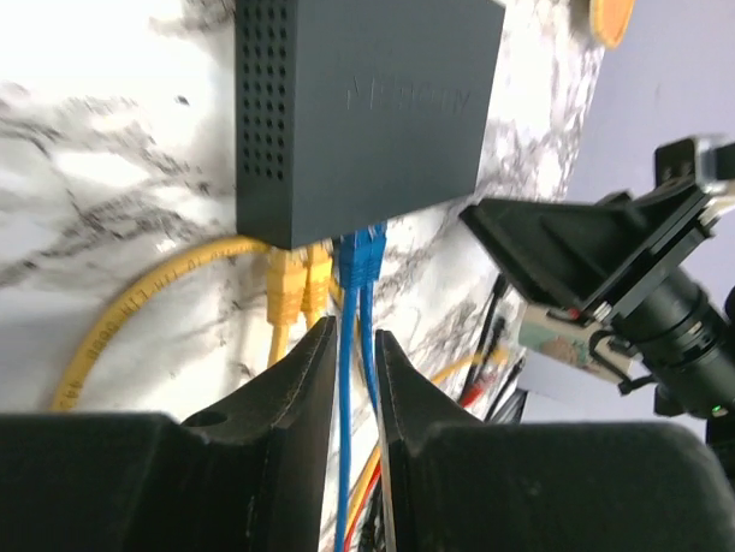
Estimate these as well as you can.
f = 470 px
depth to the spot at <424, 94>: 19.0 centimeters
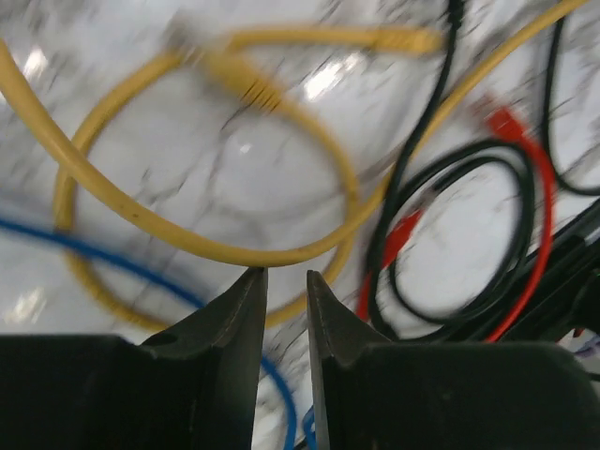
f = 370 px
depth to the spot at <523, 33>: 17.7 centimeters
